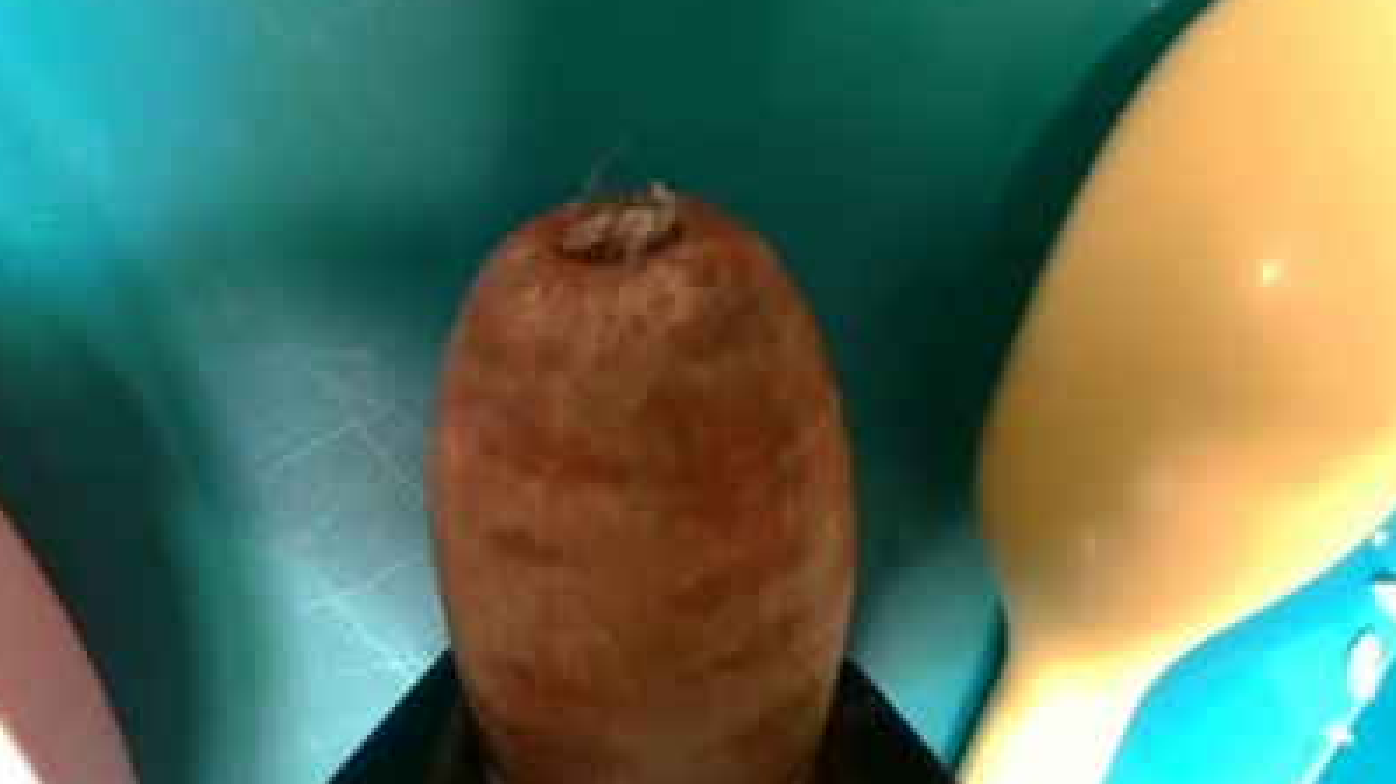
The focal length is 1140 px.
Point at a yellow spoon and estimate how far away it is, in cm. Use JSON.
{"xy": [1233, 386], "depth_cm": 7.8}
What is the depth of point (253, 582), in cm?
9.6
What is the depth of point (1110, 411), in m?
0.079
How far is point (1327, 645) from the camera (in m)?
0.098
